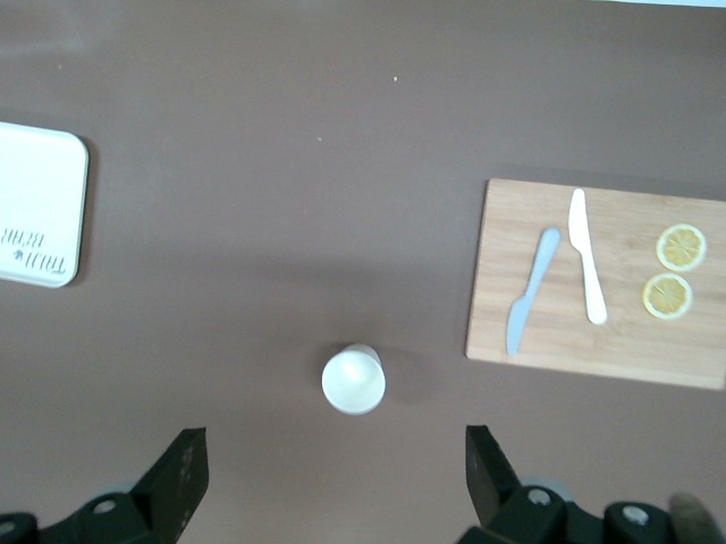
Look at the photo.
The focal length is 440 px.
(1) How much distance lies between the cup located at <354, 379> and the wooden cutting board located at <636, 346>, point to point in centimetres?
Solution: ~37.2 cm.
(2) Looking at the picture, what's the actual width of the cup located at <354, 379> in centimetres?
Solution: ~7.5 cm.
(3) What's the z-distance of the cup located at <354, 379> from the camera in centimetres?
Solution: ~54.8 cm.
